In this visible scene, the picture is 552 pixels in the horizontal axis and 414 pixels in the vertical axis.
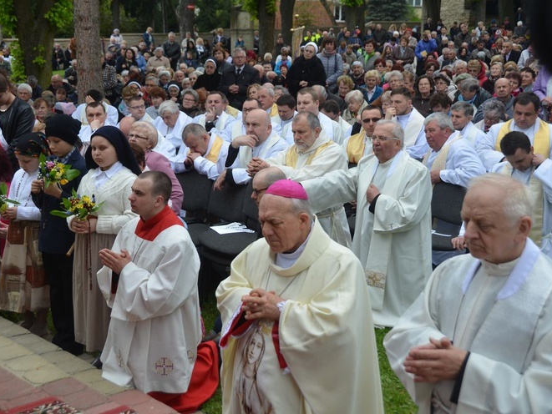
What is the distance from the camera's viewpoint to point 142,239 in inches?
196

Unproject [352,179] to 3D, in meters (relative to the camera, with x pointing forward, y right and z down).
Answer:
(6.92, 0.76, -0.28)

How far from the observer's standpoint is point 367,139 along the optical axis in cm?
865

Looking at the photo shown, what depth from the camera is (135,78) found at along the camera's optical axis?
16714 millimetres

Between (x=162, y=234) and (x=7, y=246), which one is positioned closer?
(x=162, y=234)

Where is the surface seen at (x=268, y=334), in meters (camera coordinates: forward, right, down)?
(3.74, -0.04, 0.68)

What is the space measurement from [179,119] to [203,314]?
452 centimetres

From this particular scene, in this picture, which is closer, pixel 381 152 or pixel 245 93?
pixel 381 152

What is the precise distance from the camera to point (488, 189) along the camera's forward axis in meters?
2.86

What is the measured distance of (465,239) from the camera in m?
2.83

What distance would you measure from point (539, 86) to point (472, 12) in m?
32.2

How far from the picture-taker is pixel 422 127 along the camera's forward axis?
29.8 ft

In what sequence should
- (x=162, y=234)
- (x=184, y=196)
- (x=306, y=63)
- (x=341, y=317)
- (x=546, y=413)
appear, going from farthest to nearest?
(x=306, y=63)
(x=184, y=196)
(x=162, y=234)
(x=341, y=317)
(x=546, y=413)

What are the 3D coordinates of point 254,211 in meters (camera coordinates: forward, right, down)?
(6.95, -0.22, 0.05)

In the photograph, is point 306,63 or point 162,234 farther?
point 306,63

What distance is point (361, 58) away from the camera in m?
22.5

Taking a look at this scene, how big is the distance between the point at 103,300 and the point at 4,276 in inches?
50.9

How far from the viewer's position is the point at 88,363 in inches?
215

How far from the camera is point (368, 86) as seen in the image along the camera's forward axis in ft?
43.1

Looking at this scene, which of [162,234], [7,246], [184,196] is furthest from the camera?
[184,196]

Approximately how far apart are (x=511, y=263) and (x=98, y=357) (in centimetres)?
400

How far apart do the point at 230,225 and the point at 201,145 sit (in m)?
1.38

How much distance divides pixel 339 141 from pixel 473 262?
6.73 meters
